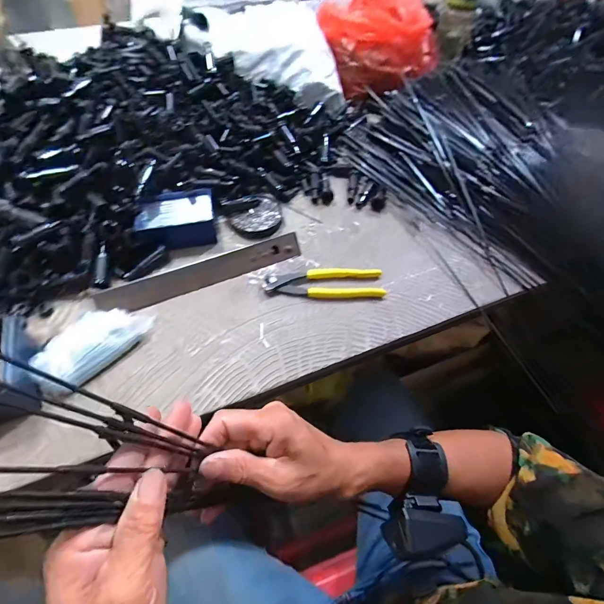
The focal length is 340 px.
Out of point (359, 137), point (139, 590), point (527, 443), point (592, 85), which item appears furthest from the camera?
point (592, 85)

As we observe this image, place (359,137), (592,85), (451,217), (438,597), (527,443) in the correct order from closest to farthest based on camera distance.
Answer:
(438,597) < (527,443) < (451,217) < (359,137) < (592,85)

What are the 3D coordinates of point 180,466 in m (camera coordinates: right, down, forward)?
(-0.080, 0.108, 0.224)

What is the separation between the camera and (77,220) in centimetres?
47.1

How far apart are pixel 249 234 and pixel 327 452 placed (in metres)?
0.375

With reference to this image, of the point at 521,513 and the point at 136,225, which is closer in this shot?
the point at 521,513

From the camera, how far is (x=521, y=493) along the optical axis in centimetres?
29.5

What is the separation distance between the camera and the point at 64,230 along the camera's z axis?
467 mm

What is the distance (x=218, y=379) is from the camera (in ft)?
1.326

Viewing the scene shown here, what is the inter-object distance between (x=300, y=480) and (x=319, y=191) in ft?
1.572

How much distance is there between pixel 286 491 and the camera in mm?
229

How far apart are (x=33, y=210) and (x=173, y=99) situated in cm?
27.7

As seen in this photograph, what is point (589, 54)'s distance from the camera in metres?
0.765

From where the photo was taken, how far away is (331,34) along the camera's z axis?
0.738 meters

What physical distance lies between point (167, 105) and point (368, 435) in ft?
2.295

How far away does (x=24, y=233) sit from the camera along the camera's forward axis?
1.497 feet

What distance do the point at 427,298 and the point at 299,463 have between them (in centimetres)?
32.8

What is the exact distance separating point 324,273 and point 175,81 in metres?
0.419

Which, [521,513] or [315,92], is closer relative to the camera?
[521,513]

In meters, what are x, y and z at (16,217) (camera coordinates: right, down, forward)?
(-0.381, -0.112, 0.455)

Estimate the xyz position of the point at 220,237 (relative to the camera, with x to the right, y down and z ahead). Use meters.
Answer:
(-0.128, -0.102, 0.533)

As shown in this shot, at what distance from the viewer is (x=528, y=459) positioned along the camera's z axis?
30.9 centimetres

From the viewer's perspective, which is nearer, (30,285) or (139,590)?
(139,590)
